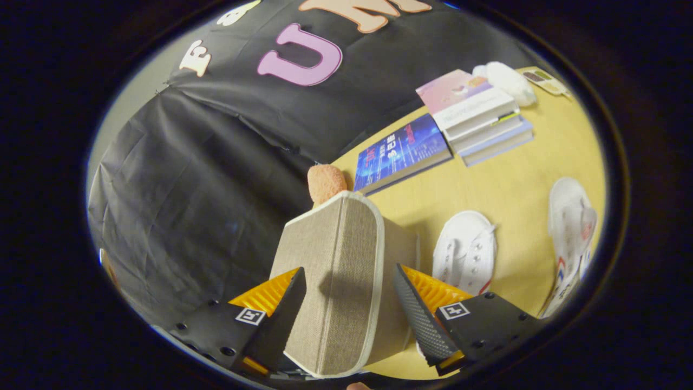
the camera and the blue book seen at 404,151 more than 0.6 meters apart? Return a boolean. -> false
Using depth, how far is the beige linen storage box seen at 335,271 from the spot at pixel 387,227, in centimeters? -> 10.4 centimeters
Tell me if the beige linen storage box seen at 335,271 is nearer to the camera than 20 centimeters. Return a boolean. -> true
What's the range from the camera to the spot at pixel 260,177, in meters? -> 0.739 meters
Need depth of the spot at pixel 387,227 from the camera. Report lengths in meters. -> 0.228 meters
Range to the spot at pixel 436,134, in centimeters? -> 32.7 centimeters
